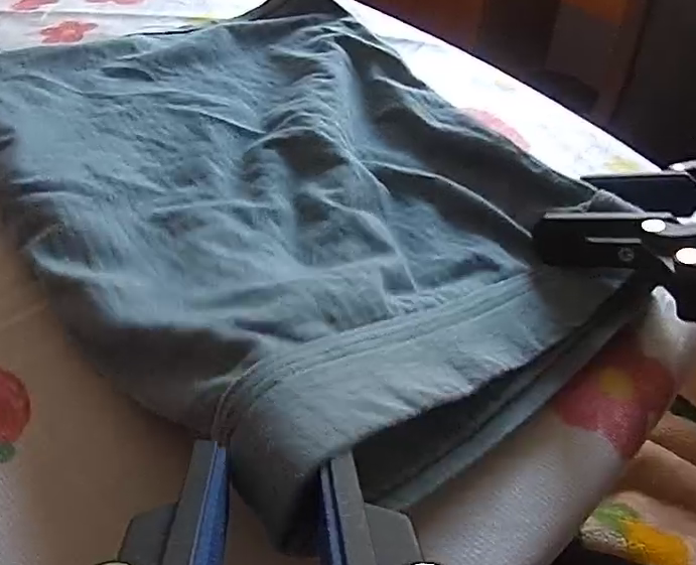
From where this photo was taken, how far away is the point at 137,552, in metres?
~0.082 metres
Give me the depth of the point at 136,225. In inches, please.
~7.8 inches
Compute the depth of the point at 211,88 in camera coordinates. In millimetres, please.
~281 millimetres
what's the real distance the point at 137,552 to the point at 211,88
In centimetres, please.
~24.1 centimetres
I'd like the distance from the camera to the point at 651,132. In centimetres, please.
~83.0 centimetres
